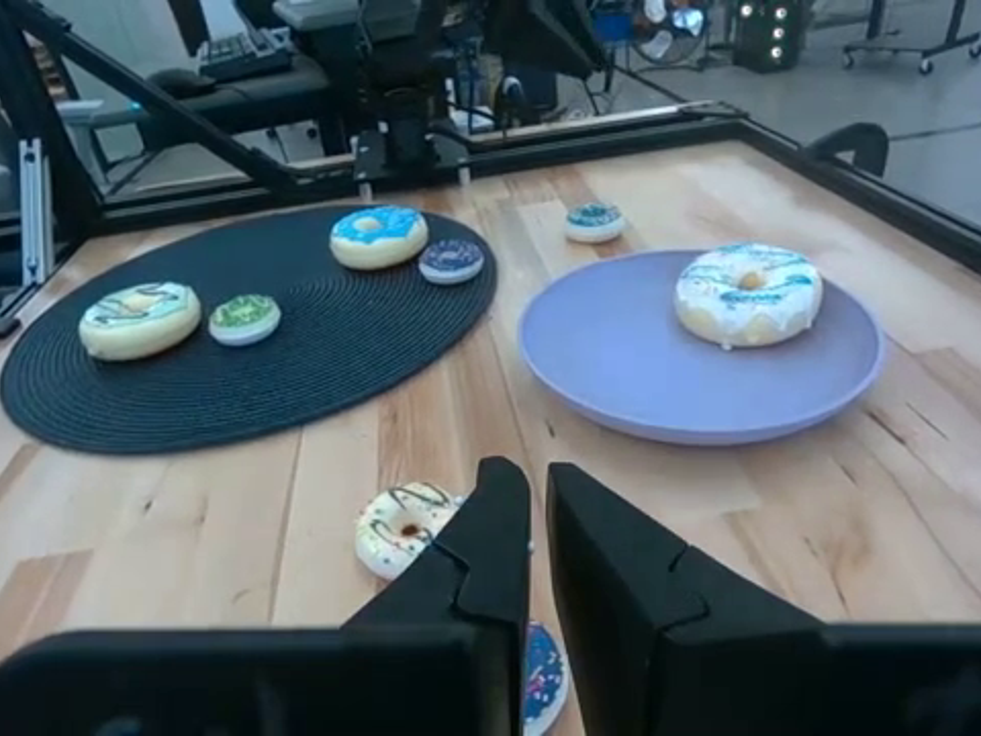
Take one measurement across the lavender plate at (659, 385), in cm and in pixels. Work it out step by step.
Actual size ≈ 18.5 cm
Edges: (527, 313), (866, 388)
Apparent size = √((866 − 527)² + (388 − 313)²) = 347 px
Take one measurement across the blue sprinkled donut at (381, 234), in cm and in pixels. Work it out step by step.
Actual size ≈ 7.8 cm
Edges: (332, 238), (426, 238)
Apparent size = 426 − 332 = 94 px
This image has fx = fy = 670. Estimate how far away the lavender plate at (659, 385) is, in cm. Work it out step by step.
Depth = focal length × actual size ÷ apparent size = 670 × 18.5 ÷ 347 = 35.7 cm
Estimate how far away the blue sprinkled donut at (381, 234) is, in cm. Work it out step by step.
Depth = focal length × actual size ÷ apparent size = 670 × 7.8 ÷ 94 = 55.6 cm
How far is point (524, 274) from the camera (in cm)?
51.2
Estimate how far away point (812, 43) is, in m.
3.84
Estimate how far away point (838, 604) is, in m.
0.25
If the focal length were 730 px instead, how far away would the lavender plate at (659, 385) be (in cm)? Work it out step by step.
Depth = focal length × actual size ÷ apparent size = 730 × 18.5 ÷ 347 = 38.9 cm
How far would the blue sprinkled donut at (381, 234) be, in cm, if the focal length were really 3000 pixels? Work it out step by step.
Depth = focal length × actual size ÷ apparent size = 3000 × 7.8 ÷ 94 = 248.9 cm
